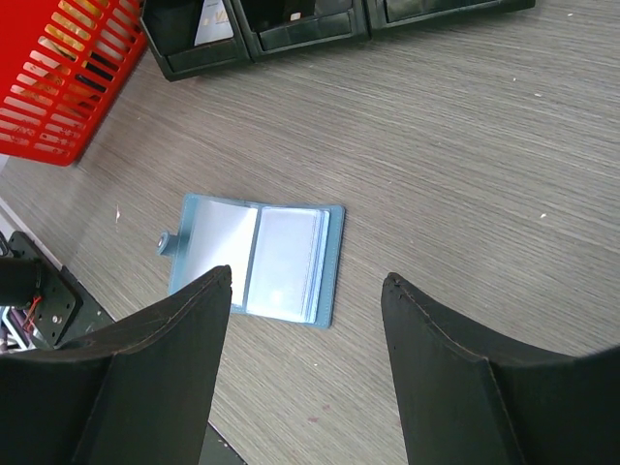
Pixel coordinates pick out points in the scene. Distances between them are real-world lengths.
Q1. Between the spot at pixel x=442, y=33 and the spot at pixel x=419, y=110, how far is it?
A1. 7.0 centimetres

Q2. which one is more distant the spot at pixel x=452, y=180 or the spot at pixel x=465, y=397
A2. the spot at pixel x=452, y=180

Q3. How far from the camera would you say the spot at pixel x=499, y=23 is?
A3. 29.7 centimetres

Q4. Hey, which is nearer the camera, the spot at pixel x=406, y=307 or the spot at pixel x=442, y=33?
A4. the spot at pixel x=406, y=307

